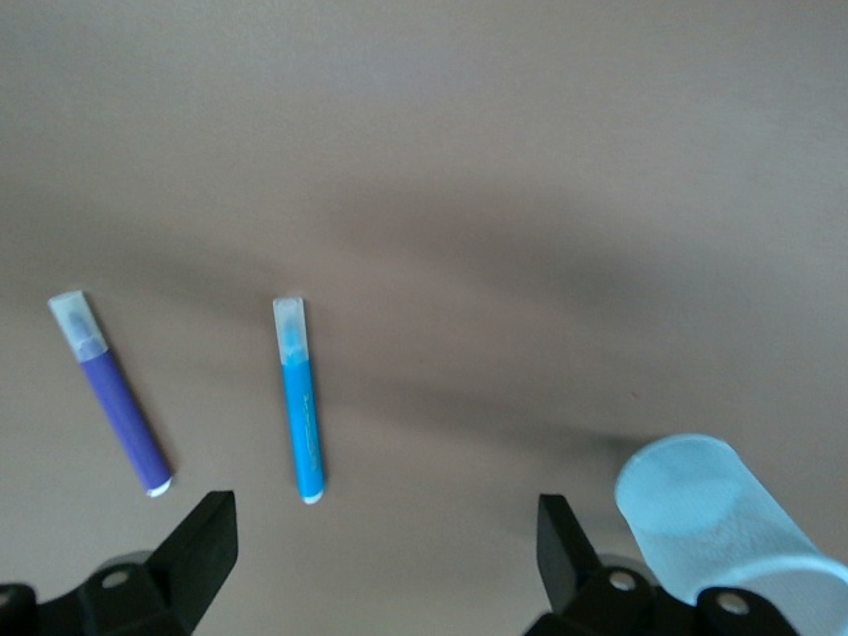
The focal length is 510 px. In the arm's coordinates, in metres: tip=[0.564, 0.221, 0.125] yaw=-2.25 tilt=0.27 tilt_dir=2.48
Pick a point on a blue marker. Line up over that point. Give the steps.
Blue marker: at (289, 317)
Where the gripper would land: (403, 338)
Gap right in the picture ≈ -0.059 m
Gap up in the picture ≈ 0.016 m
Picture right, in the arm's axes = (cos(yaw), sin(yaw)) = (cos(-2.25), sin(-2.25)) = (-0.628, -0.778)
Picture up, in the arm's axes = (-sin(yaw), cos(yaw)) = (0.778, -0.628)
Move = gap right · picture right + gap up · picture up = -0.059 · (-0.628, -0.778) + 0.016 · (0.778, -0.628) = (0.050, 0.036) m
New position = tip + move = (0.564, 0.221) + (0.050, 0.036) = (0.614, 0.257) m
Distance to move = √(0.050² + 0.036²) = 0.062 m
Already lined up (within 0.02 m)? 0.062 ≥ 0.02, so no
